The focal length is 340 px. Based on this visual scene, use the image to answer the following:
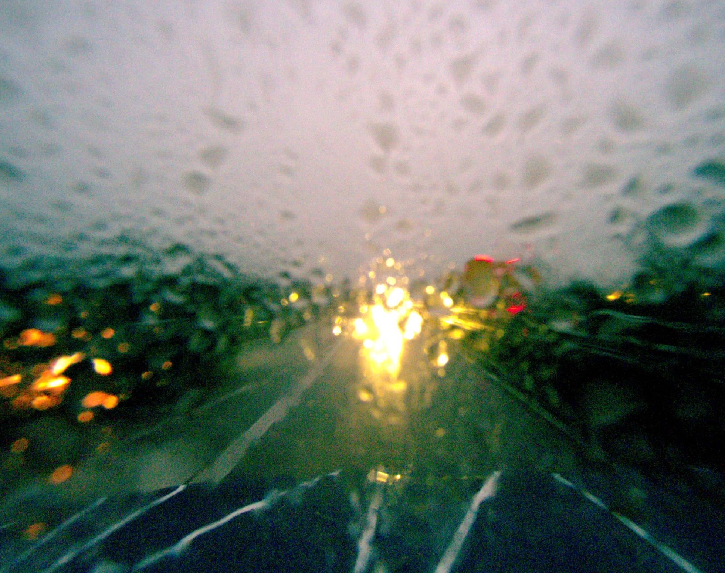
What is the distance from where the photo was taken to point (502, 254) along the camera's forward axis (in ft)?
62.9

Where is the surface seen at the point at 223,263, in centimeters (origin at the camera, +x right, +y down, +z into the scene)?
(-2687, -429, 6821)

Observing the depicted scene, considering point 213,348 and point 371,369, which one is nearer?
point 371,369

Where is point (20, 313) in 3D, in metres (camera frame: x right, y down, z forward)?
(-11.56, 0.96, 12.26)

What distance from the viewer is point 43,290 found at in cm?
1178

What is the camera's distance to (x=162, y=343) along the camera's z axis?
284 inches

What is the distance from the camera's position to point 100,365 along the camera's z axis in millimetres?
5837

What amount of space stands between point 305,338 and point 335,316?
2135 cm

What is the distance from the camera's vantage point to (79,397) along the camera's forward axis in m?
5.35

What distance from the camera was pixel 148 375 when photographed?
626 cm

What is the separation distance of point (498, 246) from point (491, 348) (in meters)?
11.2

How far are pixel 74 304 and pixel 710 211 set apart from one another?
55.5m

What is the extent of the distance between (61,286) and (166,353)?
468 inches

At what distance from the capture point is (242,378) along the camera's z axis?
26.2 feet

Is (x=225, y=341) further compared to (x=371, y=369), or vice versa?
(x=225, y=341)

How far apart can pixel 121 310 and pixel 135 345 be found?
8.56 meters

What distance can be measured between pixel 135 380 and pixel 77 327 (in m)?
9.02

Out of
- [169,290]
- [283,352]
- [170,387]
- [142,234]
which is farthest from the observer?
[142,234]

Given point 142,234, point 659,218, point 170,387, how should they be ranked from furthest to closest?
point 142,234
point 659,218
point 170,387

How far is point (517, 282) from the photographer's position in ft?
62.5

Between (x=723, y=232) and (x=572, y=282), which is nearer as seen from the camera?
(x=572, y=282)

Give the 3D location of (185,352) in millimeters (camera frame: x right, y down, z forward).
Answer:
(-3645, 1388, 7215)

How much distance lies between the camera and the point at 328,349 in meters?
12.1
